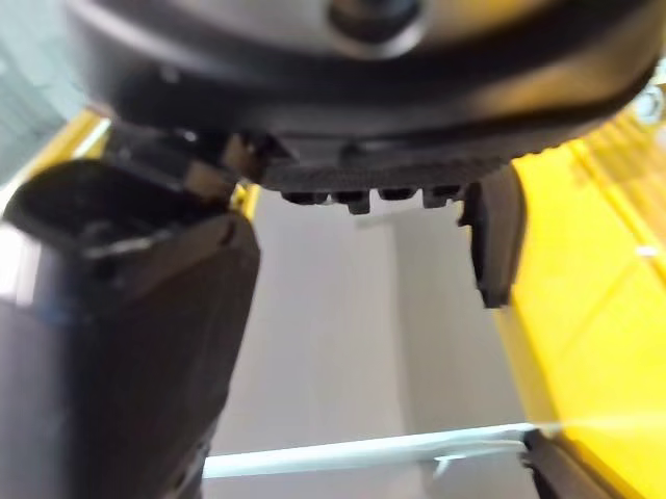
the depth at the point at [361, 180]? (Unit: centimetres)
6.9 cm.
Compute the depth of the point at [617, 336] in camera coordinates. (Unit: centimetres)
23.0 cm.
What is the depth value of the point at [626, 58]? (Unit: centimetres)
4.4 cm.
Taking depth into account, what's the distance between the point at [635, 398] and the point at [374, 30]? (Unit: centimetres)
29.9 cm.
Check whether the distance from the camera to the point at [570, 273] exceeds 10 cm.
Yes.
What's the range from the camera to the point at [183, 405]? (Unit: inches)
2.7 in.
